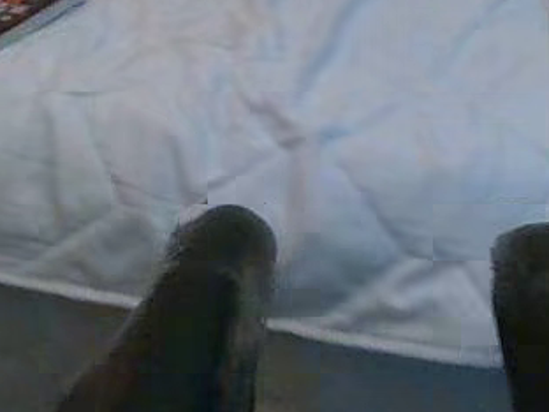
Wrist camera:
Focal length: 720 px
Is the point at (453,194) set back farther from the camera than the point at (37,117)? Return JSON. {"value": false}
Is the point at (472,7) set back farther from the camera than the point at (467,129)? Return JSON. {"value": true}
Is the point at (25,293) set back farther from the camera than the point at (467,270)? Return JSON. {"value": true}
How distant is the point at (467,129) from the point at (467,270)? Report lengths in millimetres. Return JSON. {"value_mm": 105}
